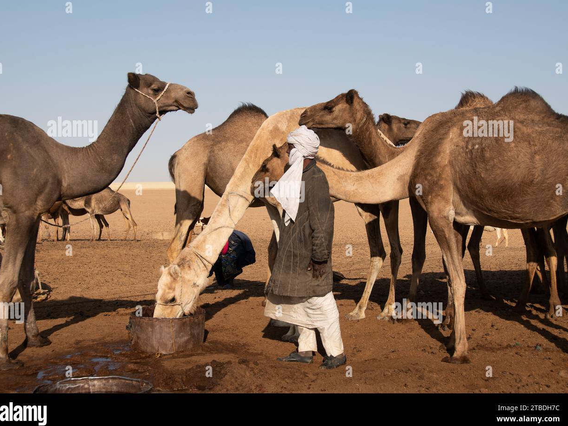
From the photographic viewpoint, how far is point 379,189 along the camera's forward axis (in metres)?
7.04

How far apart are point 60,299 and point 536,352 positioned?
26.9ft

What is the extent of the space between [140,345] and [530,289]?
6.32 m

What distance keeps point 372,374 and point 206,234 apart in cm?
257

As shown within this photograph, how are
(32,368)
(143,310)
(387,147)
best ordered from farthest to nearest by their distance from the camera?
(387,147)
(143,310)
(32,368)

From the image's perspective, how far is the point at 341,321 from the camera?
26.8ft

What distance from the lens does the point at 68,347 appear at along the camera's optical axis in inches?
278

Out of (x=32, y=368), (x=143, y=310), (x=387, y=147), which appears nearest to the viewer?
(x=32, y=368)

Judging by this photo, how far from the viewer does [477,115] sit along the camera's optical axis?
6.70 meters

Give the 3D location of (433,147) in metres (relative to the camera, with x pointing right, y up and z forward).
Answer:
(1.76, 0.78, 6.70)

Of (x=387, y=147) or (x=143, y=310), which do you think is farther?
(x=387, y=147)

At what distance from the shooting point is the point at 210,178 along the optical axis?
9950 mm

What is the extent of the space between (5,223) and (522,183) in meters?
5.76

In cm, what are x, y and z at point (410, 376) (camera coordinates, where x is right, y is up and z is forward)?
(125, -161, 561)

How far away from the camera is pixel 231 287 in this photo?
11620 millimetres

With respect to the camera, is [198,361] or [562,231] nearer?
[198,361]

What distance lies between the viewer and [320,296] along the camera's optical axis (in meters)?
5.88

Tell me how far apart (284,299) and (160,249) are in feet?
41.6

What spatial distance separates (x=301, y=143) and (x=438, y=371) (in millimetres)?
2733

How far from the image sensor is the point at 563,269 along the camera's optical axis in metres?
9.33

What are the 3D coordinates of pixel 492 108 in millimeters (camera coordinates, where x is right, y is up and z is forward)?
(2459, 1241, 6724)

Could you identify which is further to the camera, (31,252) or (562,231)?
(562,231)

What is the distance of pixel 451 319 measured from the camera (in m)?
7.89
